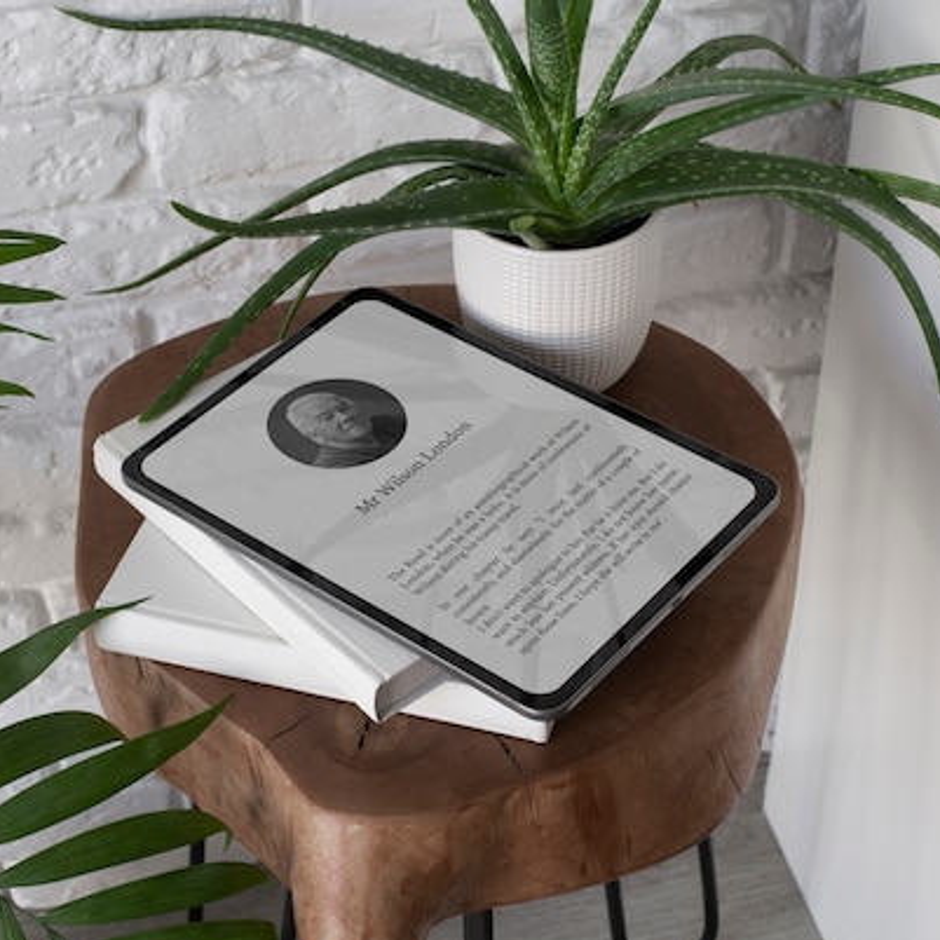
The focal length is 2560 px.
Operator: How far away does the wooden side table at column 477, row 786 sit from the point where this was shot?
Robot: About 1.16 metres
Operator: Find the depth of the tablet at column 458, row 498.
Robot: About 1.22 metres
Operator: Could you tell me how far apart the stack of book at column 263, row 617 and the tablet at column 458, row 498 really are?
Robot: About 0.11 metres
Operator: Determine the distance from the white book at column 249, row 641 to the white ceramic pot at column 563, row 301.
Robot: About 0.24 metres
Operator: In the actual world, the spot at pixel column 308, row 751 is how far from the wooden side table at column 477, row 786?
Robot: About 0.08 metres
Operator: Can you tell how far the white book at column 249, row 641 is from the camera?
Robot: About 1.20 metres
